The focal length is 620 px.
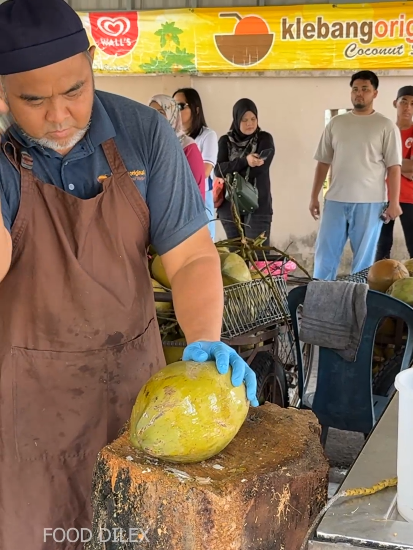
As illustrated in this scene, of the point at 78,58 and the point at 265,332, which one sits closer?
the point at 78,58

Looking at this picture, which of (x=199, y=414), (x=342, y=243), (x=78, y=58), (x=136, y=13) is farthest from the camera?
(x=136, y=13)

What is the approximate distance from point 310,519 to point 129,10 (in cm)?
649

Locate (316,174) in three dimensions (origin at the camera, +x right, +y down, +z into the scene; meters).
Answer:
(0.95, -0.87, 5.38)

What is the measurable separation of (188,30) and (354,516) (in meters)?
6.23

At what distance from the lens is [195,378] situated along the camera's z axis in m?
1.23

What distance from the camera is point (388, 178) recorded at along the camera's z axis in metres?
4.96

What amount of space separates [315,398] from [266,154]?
337cm

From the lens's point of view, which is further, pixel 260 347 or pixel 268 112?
pixel 268 112

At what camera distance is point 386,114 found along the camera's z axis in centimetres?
657

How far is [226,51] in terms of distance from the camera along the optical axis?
21.3 ft

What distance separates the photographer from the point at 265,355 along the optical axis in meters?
2.84

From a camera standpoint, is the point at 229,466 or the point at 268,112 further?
the point at 268,112

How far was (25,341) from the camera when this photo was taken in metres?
1.58

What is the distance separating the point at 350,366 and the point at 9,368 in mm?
1574

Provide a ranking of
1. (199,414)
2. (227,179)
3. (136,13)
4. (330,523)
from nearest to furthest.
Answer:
(330,523)
(199,414)
(227,179)
(136,13)

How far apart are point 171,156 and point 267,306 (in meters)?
1.16

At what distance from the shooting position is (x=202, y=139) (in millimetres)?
4789

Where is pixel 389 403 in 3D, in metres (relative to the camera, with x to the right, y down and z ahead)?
(0.42, 0.29, 1.43)

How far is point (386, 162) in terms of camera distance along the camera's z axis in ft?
16.3

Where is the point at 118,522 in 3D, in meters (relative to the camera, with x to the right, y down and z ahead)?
(-0.17, 0.49, 1.23)

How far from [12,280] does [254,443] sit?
2.38 feet

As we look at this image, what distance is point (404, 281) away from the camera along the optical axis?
9.53 ft
